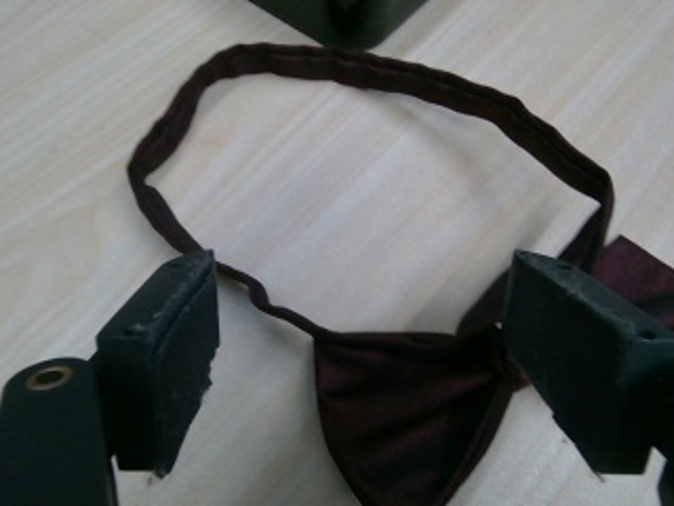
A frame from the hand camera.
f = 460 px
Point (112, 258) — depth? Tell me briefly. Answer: Around 155 mm.
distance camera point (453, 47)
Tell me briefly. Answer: Depth: 198 mm.
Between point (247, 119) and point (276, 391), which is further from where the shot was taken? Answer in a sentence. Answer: My answer is point (247, 119).
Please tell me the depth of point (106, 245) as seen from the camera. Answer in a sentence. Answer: It's about 157 mm away.
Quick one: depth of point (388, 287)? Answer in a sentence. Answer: I'd estimate 153 mm.
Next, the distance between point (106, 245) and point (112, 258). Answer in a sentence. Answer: The distance is about 6 mm.
